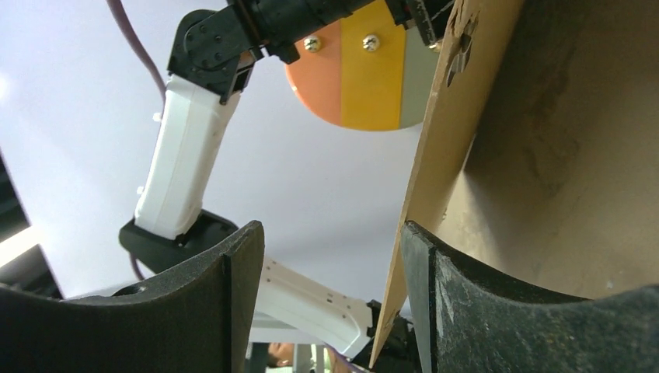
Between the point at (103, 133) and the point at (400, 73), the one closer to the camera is the point at (400, 73).
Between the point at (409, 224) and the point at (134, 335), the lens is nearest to the point at (134, 335).
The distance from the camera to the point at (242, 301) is 11.1 cm.
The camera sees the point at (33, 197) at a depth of 74.4 cm.
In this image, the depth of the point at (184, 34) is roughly 28.3 cm.
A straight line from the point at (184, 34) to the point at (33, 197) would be 72.9 cm long.
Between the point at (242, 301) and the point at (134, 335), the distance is 6.0 cm.
